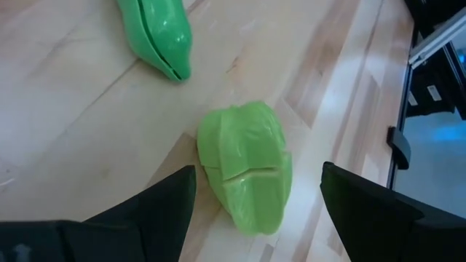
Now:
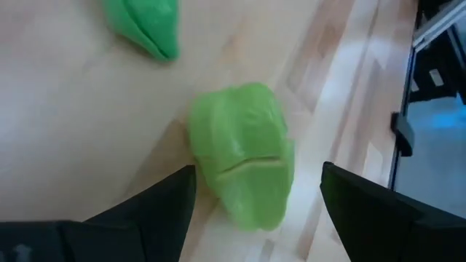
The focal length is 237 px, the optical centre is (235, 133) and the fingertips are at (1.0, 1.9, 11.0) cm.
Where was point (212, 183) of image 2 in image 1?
[217, 190]
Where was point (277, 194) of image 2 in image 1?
[275, 202]
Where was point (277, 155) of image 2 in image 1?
[276, 166]
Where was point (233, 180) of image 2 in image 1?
[236, 188]
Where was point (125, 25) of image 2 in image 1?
[145, 50]
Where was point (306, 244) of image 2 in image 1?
[303, 250]
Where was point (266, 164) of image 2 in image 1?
[266, 174]
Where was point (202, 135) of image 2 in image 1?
[208, 147]
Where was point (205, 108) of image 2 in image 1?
[212, 123]
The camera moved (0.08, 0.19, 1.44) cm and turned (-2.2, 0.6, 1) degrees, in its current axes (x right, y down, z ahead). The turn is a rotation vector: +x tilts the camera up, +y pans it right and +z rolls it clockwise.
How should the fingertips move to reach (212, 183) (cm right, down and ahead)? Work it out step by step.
Match in image 1: (217, 190)
Lens distortion: small
With the camera's turn undone = (217, 190) rotated by (2.2, -0.6, -1) degrees = (216, 181)
Disparity in x = 216 - 212 = 4 px, too small to triangulate
Depth ≈ 11.1 cm
Right of the camera = (x - centre x) * depth / focal length = (212 - 235) * 11.1 / 237 = -1.1 cm
Down from the camera = (y - centre y) * depth / focal length = (183 - 133) * 11.1 / 237 = 2.3 cm
Offset = (right, down, depth) - fingertips = (-1.1, 2.3, 11.1) - (1.0, 1.9, 11.0) = (-2.1, 0.4, 0.1) cm
If I closed now, would that point be between the fingertips? maybe
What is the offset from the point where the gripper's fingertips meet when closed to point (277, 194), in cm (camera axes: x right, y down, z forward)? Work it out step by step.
Match in image 1: (275, 202)
Lens distortion: small
With the camera's turn undone = (275, 202) rotated by (2.2, -0.6, -1) degrees = (273, 191)
Disparity in x = 273 - 277 = -4 px, too small to triangulate
Depth ≈ 10.9 cm
Right of the camera = (x - centre x) * depth / focal length = (277 - 235) * 10.9 / 237 = 1.9 cm
Down from the camera = (y - centre y) * depth / focal length = (194 - 133) * 10.9 / 237 = 2.8 cm
Offset = (right, down, depth) - fingertips = (1.9, 2.8, 10.9) - (1.0, 1.9, 11.0) = (0.9, 0.9, -0.1) cm
If I closed now, would that point be between the fingertips? yes
